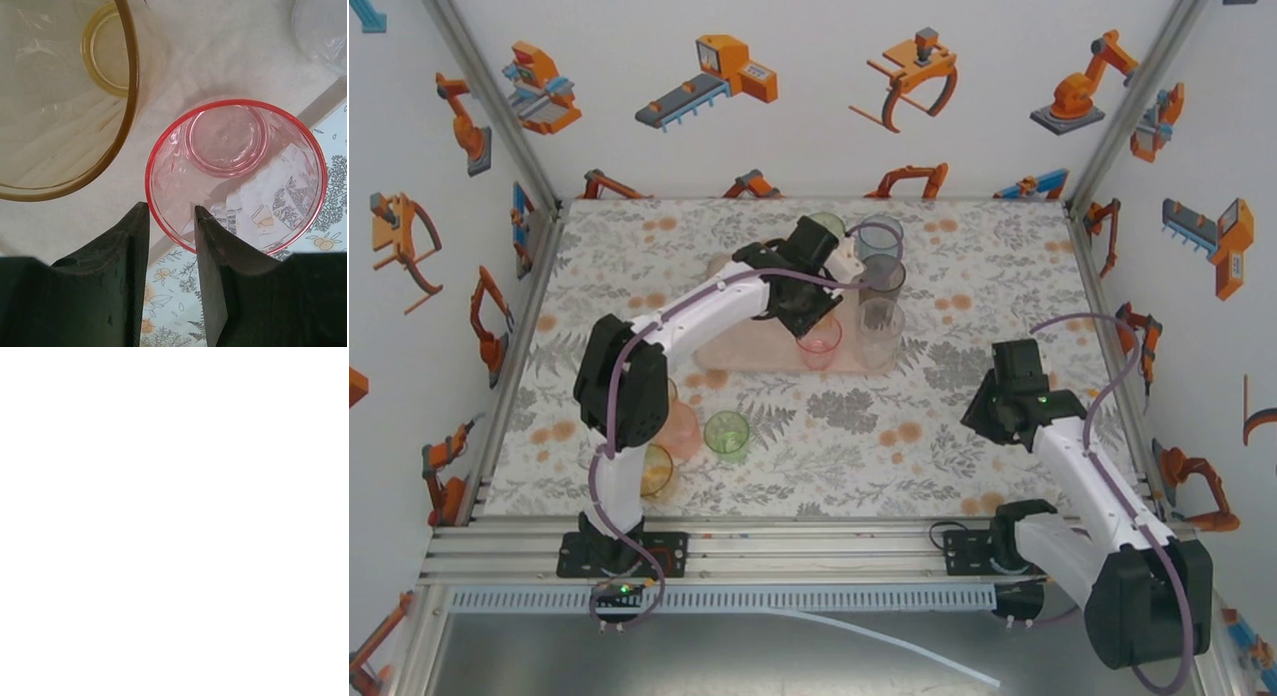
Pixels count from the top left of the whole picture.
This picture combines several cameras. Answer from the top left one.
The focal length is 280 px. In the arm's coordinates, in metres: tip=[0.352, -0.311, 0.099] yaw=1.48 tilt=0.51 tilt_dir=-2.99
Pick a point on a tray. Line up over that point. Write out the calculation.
Tray: pixel (193, 58)
Spot straight below the gripper: (185, 162)
Error right in the picture ≈ 0.004 m
Error up in the picture ≈ 0.075 m
Picture right, in the arm's axes = (cos(yaw), sin(yaw)) = (cos(1.48), sin(1.48)) = (0.091, 0.996)
Picture up, in the arm's axes = (-sin(yaw), cos(yaw)) = (-0.996, 0.091)
Move = error right × picture right + error up × picture up = 0.004 × (0.091, 0.996) + 0.075 × (-0.996, 0.091) = (-0.074, 0.011) m
New position = tip + move = (0.352, -0.311) + (-0.074, 0.011) = (0.278, -0.300) m
Length of the move = √((-0.074)² + 0.011²) = 0.075 m
Lined up to begin with (within 0.02 m)? 0.075 ≥ 0.02, so no
